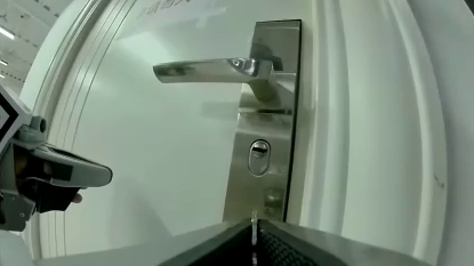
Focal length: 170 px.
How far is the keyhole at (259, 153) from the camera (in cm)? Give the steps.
Real size: about 4.0 cm
Opposite edges: (259, 139), (259, 176)
Size in the image = 176 - 139 = 37 px
Distance = focal length * real size / size in the image = 170 * 4.0 / 37 = 18.4 cm
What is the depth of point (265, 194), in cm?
17.8
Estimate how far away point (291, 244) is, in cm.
7.3
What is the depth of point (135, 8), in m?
0.377
